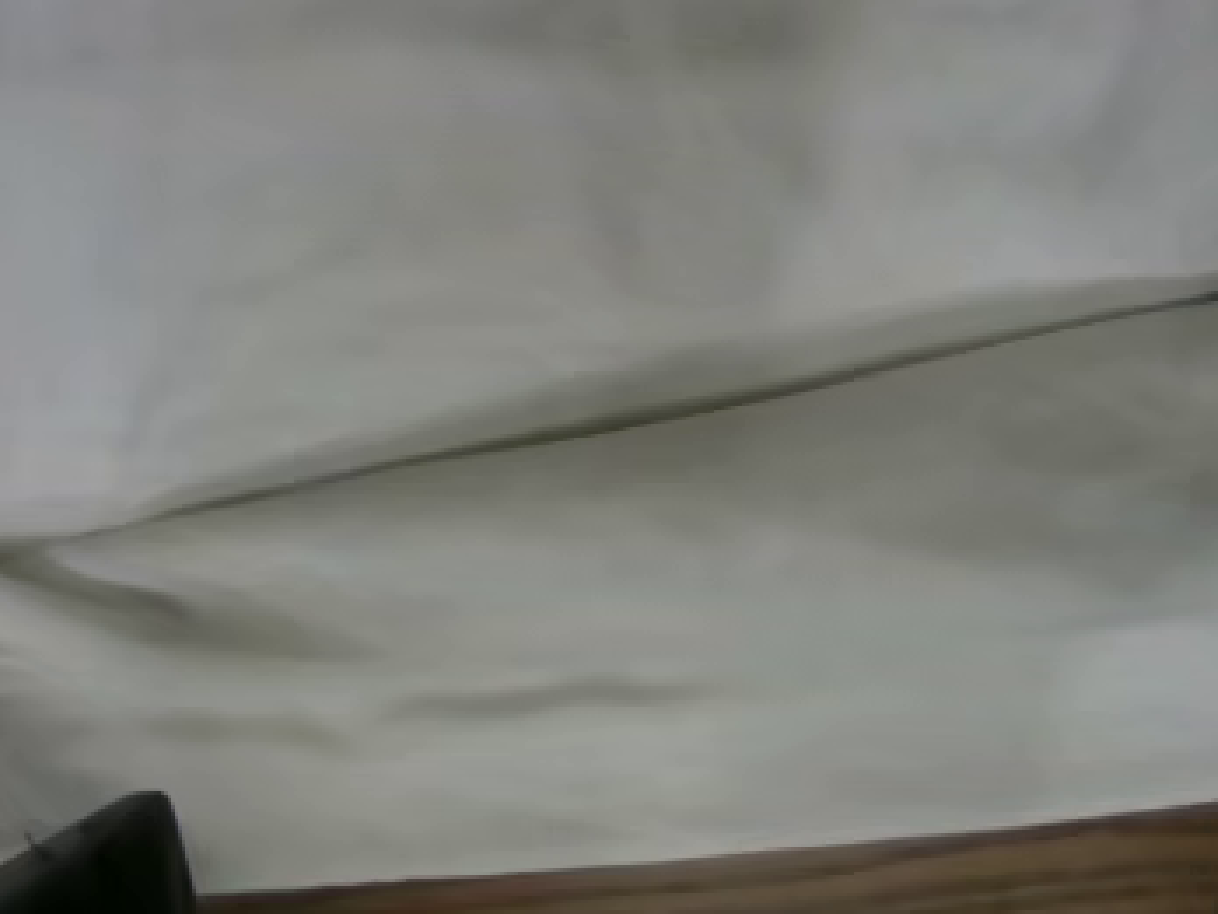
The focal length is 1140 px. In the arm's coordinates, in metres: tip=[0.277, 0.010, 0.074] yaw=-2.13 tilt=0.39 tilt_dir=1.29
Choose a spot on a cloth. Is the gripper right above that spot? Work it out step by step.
Cloth: pixel (558, 337)
Where the gripper would land: (953, 394)
Gap right in the image ≈ -0.065 m
Gap up in the image ≈ -0.003 m
Image right, in the arm's axes = (cos(yaw), sin(yaw)) = (cos(-2.13), sin(-2.13)) = (-0.531, -0.848)
Image up, in the arm's axes = (-sin(yaw), cos(yaw)) = (0.848, -0.531)
Move = gap right * image right + gap up * image up = -0.065 * (-0.531, -0.848) + (-0.003) * (0.848, -0.531) = (0.032, 0.057) m
New position = tip + move = (0.277, 0.010) + (0.032, 0.057) = (0.309, 0.067) m
Length of the move = sqrt(0.032^2 + 0.057^2) = 0.065 m
Lined up (within 0.02 m)? 0.065 >= 0.02, so no
